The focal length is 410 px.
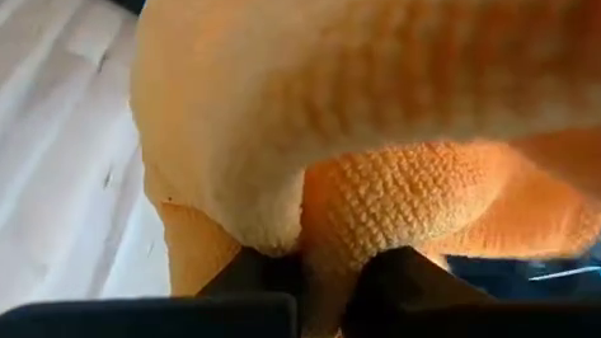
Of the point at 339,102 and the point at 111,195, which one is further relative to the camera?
the point at 111,195

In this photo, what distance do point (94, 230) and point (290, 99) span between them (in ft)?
1.11

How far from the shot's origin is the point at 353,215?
7.4 centimetres

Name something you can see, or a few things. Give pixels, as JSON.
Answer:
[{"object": "cloth", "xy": [388, 108]}]

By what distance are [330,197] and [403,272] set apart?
17 millimetres

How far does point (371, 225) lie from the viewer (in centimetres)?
7.5

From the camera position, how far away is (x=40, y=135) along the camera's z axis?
0.35m

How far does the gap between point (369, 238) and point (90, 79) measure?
41.8 centimetres

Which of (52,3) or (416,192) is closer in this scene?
(416,192)

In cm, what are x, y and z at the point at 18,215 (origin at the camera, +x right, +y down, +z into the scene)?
(-22.2, 3.6, 31.5)

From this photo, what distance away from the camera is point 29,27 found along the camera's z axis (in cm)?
39.4

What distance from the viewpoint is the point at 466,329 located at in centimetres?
3.8

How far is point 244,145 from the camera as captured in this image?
68 mm

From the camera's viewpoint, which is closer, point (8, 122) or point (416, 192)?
point (416, 192)

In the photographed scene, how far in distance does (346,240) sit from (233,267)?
2.1 cm

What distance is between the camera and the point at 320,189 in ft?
0.24

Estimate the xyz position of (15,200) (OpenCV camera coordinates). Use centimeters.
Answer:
(-22.7, 2.5, 32.0)

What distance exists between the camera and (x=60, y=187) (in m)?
0.34
